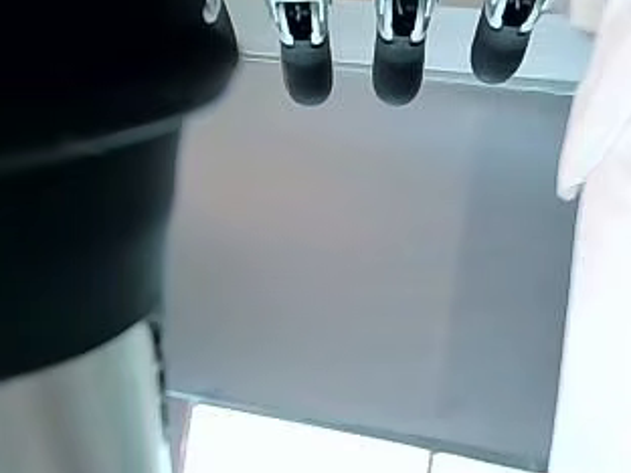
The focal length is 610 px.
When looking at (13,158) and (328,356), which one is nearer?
(13,158)

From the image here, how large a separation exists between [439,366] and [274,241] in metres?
0.451

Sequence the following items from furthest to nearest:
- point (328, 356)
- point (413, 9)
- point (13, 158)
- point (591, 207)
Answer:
point (328, 356)
point (591, 207)
point (413, 9)
point (13, 158)

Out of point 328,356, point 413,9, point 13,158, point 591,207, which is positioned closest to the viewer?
point 13,158

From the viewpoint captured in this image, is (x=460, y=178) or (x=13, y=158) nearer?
(x=13, y=158)

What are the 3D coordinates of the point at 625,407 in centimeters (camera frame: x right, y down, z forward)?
(35.9, 19.8, 67.8)

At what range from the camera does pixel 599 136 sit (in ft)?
2.806

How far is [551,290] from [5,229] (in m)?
1.230

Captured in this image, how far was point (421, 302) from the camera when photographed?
1.257 metres

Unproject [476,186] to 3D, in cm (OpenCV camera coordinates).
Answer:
(33.4, -10.3, 124.5)

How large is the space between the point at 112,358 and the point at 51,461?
0.042ft

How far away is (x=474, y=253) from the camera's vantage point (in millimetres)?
1233

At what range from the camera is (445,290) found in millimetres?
1244

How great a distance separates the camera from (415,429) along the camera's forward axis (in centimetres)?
124.1

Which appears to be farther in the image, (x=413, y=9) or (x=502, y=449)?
(x=502, y=449)

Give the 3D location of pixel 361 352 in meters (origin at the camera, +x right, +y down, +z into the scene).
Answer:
(0.098, 0.247, 1.286)

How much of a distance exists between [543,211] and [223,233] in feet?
2.284

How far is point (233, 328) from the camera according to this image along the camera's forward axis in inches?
54.21

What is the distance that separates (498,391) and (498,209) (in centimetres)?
36.8

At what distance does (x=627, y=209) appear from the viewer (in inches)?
28.14

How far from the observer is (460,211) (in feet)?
4.103

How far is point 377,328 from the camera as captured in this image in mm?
1280

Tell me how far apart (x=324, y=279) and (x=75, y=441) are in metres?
1.257
